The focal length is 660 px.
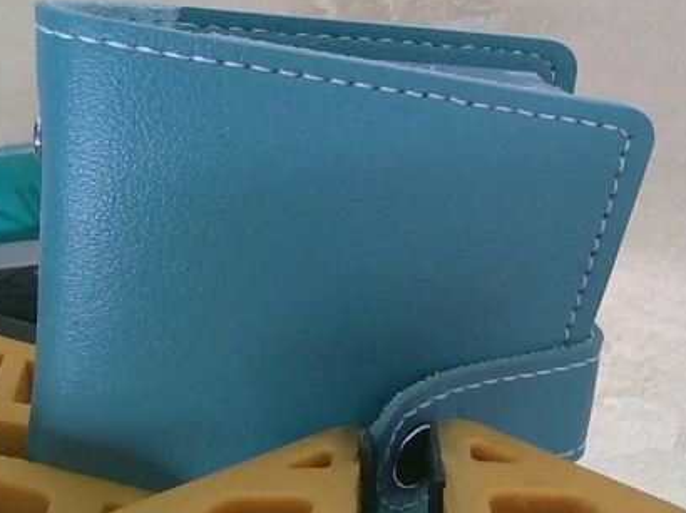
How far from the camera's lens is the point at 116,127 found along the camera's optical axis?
0.073 meters

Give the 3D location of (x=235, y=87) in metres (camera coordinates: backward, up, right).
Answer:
(-0.072, 0.019, -0.012)

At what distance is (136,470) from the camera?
0.093 m

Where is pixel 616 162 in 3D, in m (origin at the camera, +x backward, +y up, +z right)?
(-0.080, 0.012, 0.035)

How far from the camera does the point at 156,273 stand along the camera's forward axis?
0.081 meters

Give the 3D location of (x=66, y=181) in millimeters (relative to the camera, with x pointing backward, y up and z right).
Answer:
(-76, 9, -31)

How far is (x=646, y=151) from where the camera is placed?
8.0 centimetres

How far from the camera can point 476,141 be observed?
0.253 feet

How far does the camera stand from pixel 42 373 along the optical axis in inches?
3.48

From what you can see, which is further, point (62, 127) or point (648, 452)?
point (648, 452)

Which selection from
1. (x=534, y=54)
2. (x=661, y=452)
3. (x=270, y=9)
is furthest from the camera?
(x=270, y=9)

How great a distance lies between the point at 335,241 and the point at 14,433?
56 millimetres

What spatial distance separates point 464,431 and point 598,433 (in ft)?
0.596

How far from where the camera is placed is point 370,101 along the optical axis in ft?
0.244

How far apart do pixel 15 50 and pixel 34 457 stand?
0.304m

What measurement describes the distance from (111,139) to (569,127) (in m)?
0.053

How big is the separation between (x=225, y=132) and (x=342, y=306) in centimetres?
2.6

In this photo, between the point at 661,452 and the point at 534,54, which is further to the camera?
the point at 661,452

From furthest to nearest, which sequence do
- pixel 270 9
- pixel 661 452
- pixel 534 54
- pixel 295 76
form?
pixel 270 9, pixel 661 452, pixel 534 54, pixel 295 76

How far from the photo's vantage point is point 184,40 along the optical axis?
0.070m

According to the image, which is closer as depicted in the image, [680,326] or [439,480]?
[439,480]

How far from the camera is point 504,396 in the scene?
3.62 inches

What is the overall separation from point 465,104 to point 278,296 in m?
0.033
